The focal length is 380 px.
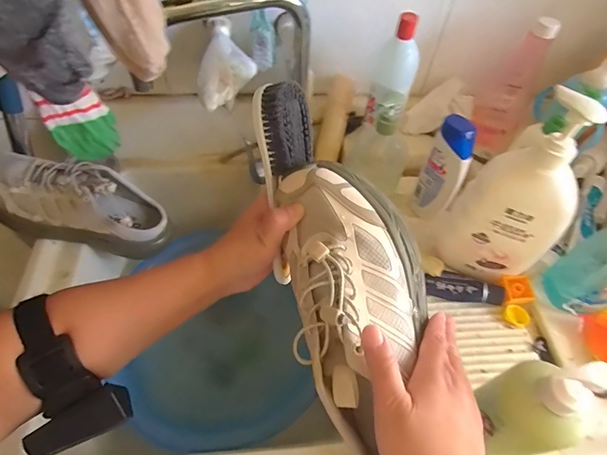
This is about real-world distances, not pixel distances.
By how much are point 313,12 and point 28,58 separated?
42.4 cm

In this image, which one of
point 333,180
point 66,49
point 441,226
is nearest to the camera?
point 66,49

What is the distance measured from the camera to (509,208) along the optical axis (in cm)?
42.0

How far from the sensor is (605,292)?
1.453 ft

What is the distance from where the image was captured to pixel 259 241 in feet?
1.086

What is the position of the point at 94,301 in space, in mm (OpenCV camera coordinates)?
(-170, 60, 306)

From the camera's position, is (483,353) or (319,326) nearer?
(319,326)

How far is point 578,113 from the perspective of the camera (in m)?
0.359

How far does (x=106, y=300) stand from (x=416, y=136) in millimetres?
567

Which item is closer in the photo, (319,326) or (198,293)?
(319,326)

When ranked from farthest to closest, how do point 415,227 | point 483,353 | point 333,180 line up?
point 415,227, point 483,353, point 333,180

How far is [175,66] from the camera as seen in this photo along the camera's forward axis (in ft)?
1.992

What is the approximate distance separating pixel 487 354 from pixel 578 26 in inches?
20.53

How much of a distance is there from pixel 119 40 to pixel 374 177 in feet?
1.331

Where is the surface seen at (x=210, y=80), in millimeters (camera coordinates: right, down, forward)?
(-132, -209, 534)

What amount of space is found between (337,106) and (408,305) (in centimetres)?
42.1

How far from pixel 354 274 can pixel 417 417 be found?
0.105 meters

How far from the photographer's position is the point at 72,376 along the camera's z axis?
0.289 m

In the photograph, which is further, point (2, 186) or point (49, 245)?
point (49, 245)

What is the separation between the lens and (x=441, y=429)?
0.720 ft

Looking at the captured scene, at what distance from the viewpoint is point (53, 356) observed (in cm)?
27.8

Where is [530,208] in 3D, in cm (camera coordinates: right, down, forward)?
(24.5, -2.1, 40.7)

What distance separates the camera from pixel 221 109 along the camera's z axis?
647 mm
